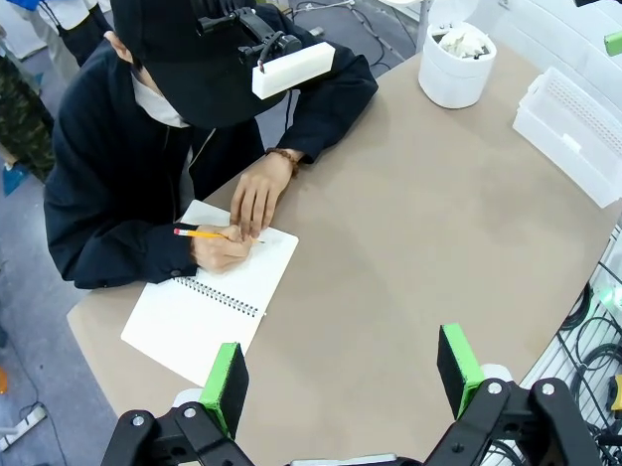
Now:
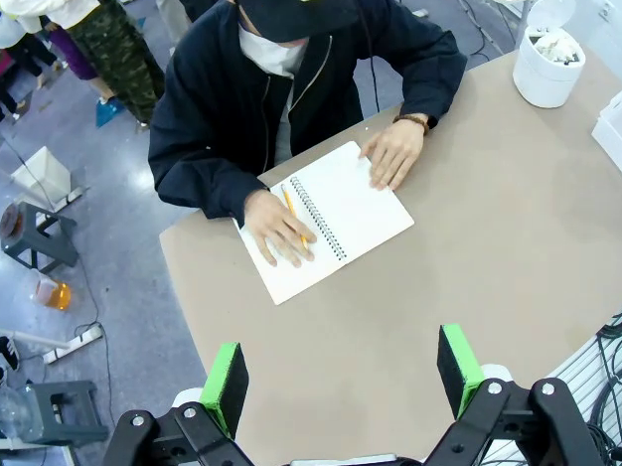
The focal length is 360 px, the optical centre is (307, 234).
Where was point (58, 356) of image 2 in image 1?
[9, 442]
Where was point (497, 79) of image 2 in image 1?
[402, 88]
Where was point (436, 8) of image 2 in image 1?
[331, 24]
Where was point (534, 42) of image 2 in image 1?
[438, 40]
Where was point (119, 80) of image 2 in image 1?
[19, 144]
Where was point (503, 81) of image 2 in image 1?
[408, 89]
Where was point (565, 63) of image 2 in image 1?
[475, 57]
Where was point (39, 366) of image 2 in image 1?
out of view
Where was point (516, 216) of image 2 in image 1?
[445, 231]
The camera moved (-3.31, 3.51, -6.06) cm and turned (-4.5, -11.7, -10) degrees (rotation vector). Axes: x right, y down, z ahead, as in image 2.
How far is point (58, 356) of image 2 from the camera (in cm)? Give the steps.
Same point in image 1: (9, 442)
Lens distortion: too large to triangulate
Depth by eye ≈ 159.4 cm
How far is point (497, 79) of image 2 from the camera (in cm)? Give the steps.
Same point in image 1: (402, 88)
Lens distortion: too large to triangulate
Depth by eye ≈ 67.8 cm
